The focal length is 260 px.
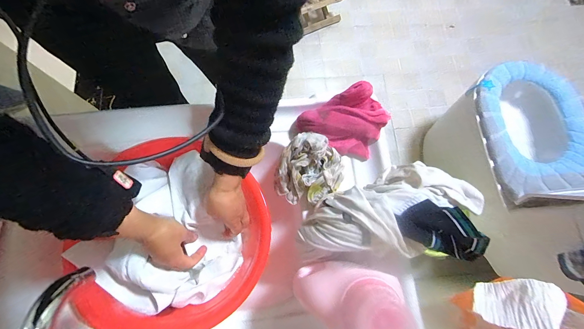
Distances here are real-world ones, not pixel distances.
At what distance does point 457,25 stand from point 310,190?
5.120ft

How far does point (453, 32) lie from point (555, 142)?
0.86m

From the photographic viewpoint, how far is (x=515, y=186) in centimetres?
75.5

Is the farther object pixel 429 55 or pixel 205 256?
pixel 429 55

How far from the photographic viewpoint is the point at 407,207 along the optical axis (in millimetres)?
319

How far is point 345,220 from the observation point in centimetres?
32.9

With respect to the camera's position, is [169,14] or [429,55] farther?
[429,55]

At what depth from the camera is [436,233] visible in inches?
12.07

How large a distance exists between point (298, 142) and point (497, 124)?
757 millimetres

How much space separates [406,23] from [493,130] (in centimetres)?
98.0

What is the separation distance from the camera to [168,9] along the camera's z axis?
0.29 m

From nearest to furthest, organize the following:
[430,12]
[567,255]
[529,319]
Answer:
[529,319] → [567,255] → [430,12]

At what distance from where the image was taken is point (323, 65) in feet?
4.50

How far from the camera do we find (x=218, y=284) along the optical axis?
1.518ft

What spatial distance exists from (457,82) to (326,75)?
67.5cm

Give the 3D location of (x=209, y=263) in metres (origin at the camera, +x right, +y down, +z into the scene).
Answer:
(-0.155, 0.187, 0.497)

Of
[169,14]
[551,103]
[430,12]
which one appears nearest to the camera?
[169,14]

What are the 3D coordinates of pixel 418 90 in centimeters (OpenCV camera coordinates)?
(66.0, -38.8, 137.4)

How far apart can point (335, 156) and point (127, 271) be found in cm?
39.5

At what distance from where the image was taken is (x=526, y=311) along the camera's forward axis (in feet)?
1.34

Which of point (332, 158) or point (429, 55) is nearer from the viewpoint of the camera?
point (332, 158)

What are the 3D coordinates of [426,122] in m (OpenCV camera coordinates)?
(0.667, -0.208, 1.302)

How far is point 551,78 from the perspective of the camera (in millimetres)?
884
